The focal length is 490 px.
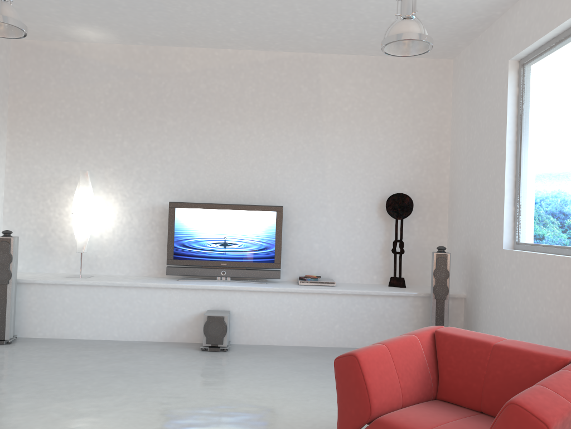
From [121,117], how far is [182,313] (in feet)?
8.33

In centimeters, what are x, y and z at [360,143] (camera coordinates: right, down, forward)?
(94, -89, 619)

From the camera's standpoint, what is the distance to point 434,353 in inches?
120

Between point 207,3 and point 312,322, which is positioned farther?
point 312,322

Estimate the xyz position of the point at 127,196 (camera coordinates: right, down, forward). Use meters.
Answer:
(-1.95, -0.22, 6.10)

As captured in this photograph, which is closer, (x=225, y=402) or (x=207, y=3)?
(x=225, y=402)

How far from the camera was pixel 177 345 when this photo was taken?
5.36m

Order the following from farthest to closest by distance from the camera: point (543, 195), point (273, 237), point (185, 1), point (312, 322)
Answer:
point (273, 237), point (312, 322), point (185, 1), point (543, 195)

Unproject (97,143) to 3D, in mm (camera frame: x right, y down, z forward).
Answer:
(-2316, -871, 6104)

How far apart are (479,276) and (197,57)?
13.7 feet

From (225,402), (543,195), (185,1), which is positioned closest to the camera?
(225,402)

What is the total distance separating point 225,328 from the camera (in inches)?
203

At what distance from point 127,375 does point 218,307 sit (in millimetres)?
1413

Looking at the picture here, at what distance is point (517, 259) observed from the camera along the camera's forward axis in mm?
4418

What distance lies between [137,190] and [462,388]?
4524 mm

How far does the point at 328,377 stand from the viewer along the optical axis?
14.5ft

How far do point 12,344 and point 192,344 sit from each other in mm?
1841

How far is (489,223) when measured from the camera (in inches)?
197

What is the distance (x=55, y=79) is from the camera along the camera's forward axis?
610 centimetres

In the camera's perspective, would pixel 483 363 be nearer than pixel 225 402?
Yes

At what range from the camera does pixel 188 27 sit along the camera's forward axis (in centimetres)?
551

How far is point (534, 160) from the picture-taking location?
4.43 metres

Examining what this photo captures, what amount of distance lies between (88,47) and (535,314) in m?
5.72
